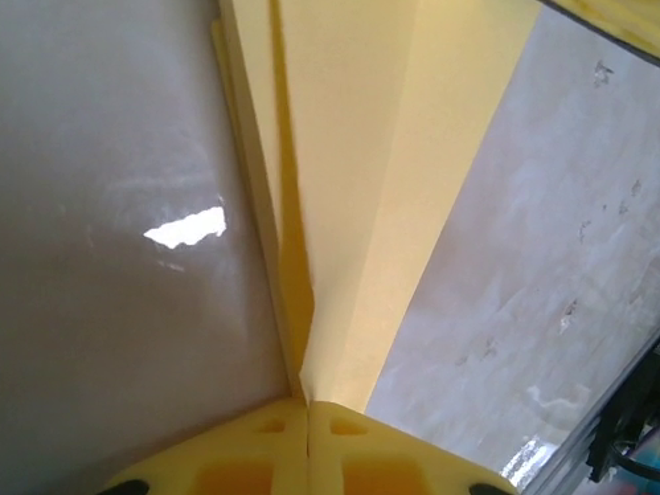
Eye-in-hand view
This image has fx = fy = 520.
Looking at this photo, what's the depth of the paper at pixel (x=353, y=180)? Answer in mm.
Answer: It's 81 mm away.
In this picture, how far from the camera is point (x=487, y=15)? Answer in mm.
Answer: Maybe 91 mm.
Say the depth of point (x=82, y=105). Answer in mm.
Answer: Maybe 51 mm.
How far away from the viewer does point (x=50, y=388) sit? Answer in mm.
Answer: Somewhere near 60 mm.
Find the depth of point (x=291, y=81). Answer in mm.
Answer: 65 mm from the camera.
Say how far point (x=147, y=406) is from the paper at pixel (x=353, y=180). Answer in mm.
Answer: I get 45 mm.
